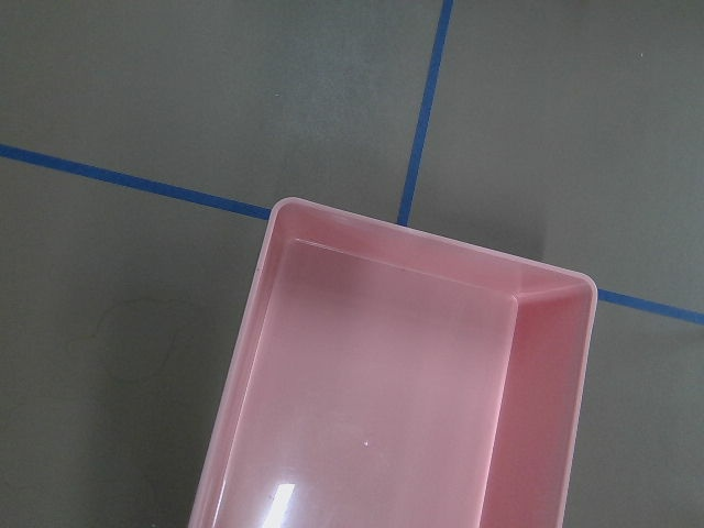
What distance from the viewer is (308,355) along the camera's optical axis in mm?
436

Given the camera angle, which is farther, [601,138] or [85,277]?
[601,138]

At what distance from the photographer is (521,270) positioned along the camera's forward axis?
39.0cm

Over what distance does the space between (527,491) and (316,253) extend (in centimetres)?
25.5

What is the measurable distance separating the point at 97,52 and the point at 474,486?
1.650 ft

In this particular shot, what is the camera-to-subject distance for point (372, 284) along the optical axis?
452mm

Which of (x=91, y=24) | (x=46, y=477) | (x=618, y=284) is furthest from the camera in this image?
(x=618, y=284)

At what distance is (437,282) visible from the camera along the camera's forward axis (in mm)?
462

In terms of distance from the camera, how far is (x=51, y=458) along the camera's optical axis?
40.0cm

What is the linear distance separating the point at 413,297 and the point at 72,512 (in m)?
0.325

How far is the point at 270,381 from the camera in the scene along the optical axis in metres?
0.428

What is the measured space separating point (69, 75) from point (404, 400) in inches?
15.92

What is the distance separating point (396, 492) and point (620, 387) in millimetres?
233

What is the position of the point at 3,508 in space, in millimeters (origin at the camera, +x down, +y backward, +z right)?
(191, -390, -270)

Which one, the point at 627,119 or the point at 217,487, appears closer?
the point at 217,487

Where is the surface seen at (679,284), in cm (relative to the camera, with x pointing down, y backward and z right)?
(2.2, -50.0, 32.1)

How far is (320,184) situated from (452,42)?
195mm

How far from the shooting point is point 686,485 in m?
0.476

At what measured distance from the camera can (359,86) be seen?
1.561 feet

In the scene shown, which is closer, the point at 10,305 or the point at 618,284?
the point at 10,305

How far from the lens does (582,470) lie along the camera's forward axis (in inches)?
18.21

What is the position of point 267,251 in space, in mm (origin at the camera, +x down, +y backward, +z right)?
(-8, -349, -59)

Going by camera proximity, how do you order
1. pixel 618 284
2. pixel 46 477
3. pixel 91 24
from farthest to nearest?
pixel 618 284 > pixel 91 24 > pixel 46 477
